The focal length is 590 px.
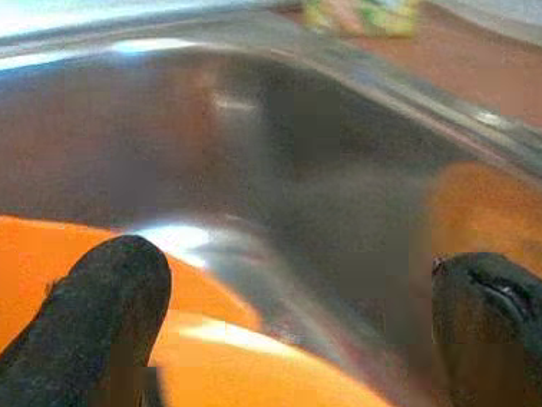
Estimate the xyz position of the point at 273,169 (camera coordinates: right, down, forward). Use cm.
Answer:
(0.1, -2.0, 36.4)

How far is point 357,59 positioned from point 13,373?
0.301 metres

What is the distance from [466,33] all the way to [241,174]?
0.180m

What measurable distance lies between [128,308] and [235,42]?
0.296 meters

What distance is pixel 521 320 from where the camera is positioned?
0.075m

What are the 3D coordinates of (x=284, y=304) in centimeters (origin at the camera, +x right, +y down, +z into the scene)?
(0.8, 6.3, 35.5)

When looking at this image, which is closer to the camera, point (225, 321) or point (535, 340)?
point (535, 340)

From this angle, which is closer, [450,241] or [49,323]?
[49,323]

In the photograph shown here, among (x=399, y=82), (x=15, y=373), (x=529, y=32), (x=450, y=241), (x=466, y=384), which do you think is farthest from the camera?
(x=529, y=32)

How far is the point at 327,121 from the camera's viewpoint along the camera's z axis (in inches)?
12.67

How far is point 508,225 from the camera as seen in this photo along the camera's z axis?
23.2cm

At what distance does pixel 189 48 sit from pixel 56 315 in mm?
298

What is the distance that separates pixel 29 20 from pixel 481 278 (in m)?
0.355

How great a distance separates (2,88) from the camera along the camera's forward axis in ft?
1.060

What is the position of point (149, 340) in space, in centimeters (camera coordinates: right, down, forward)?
(-1.9, 2.2, 8.9)

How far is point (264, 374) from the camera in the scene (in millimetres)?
288

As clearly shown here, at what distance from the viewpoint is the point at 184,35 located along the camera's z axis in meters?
0.361

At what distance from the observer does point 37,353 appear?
0.065 metres

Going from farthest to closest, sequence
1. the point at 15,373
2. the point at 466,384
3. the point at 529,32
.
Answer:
the point at 529,32
the point at 466,384
the point at 15,373

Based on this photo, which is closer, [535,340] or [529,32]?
[535,340]

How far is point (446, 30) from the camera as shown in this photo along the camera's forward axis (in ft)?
1.324

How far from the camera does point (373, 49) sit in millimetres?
366

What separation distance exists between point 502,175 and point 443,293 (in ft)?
0.488
